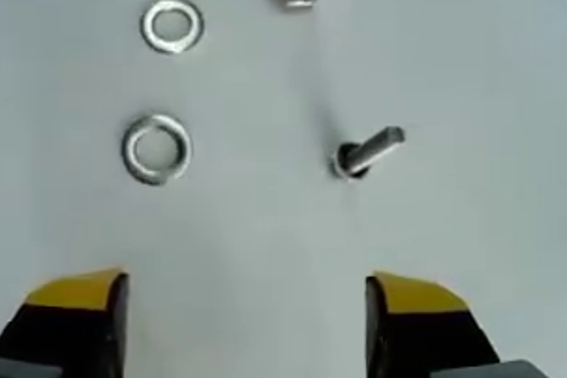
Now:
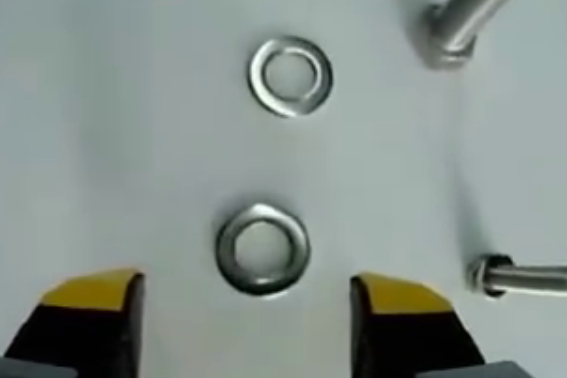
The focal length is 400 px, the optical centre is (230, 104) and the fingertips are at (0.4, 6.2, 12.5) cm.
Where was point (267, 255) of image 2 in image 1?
[160, 153]
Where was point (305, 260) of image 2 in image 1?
[189, 155]
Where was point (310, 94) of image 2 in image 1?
[188, 37]
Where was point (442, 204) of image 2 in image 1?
[298, 108]
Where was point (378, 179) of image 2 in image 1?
[242, 93]
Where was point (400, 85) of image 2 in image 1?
[259, 26]
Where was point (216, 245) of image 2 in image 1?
[122, 149]
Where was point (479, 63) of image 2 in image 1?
[327, 5]
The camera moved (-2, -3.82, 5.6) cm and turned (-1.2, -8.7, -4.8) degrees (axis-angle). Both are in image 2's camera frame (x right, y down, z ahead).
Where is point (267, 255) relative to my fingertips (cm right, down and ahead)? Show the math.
Match in image 1: (160, 153)
Lens distortion: small
Without the rotation = (160, 153) rotated by (1.2, 8.7, 4.8) degrees = (218, 140)
Parallax in y = 140 - 255 = -115 px
Pixels from centre = 140 - 104 = 36 px
Depth = (focal length · move down - pixels from centre · move ahead) / parallax = (400 · (-3.82) - 36 · 5.6) / (-115) = (-1528 - 201.6) / (-115) = -1729.6 / (-115) = 15.0 cm
Right of the camera ≈ 1.4 cm
Down from the camera ≈ 6.0 cm
From the fingertips = (right, down, depth) - fingertips = (1.4, 6.0, 15.0) - (0.4, 6.2, 12.5) = (1.0, -0.2, 2.5) cm
Between the fingers? no
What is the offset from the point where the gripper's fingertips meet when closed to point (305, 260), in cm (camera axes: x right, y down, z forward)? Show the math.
Match in image 1: (189, 155)
Lens distortion: too large to triangulate
Depth by eye ≈ 14.0 cm
Right of the camera ≈ 2.8 cm
Down from the camera ≈ 5.8 cm
From the fingertips = (right, down, depth) - fingertips = (2.8, 5.8, 14.0) - (0.4, 6.2, 12.5) = (2.4, -0.4, 1.5) cm
Between the fingers? maybe
